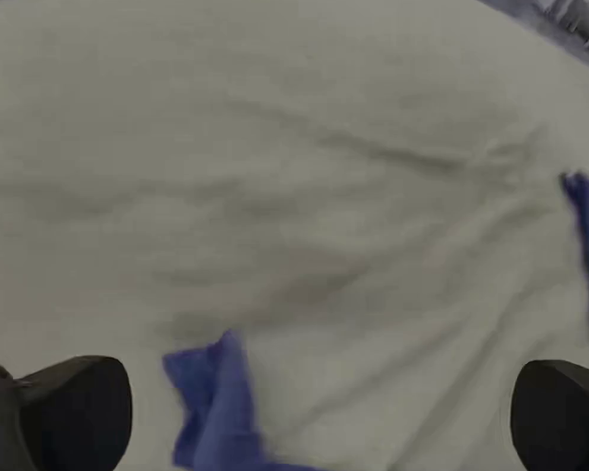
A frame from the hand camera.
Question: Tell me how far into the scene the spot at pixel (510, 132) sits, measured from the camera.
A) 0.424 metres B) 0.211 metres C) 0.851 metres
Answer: A) 0.424 metres

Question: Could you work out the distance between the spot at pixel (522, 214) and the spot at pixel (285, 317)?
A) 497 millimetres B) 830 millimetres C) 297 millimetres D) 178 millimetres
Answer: C) 297 millimetres

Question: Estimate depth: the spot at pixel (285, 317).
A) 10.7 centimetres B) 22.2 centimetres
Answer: B) 22.2 centimetres

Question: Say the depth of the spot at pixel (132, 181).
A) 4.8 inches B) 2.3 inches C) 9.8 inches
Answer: C) 9.8 inches

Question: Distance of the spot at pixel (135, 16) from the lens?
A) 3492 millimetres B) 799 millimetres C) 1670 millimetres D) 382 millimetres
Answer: D) 382 millimetres

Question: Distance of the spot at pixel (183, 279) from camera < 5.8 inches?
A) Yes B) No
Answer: B) No

